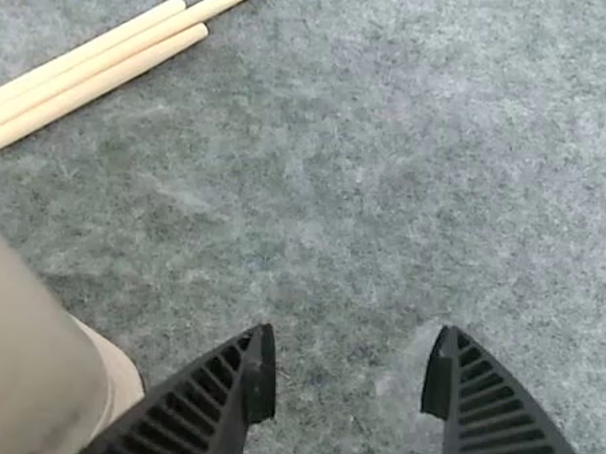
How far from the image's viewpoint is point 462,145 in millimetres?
203

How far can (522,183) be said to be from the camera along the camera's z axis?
0.201 metres

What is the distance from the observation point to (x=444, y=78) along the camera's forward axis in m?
0.211

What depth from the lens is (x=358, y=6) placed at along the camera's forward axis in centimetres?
21.5

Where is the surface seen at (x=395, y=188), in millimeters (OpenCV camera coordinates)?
(29, -12, 193)

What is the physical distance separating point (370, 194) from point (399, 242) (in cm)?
1.8

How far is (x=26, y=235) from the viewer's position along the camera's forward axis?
0.172 m

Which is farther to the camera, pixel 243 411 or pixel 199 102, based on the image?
pixel 199 102

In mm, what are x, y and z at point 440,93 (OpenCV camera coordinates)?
(46, -45, 208)

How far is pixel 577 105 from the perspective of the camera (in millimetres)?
215

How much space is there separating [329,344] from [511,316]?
0.188ft

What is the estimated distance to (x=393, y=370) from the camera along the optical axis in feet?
0.570

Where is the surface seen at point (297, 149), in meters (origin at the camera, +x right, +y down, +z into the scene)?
(-0.002, -0.024, 0.193)

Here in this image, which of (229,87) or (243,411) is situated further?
(229,87)

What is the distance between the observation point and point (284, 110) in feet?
0.645

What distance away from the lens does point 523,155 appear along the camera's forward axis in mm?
205

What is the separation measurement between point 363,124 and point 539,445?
0.129 m

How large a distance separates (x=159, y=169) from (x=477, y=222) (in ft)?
0.330

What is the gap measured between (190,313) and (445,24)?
13.5 cm

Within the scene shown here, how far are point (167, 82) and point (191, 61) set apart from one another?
0.037ft
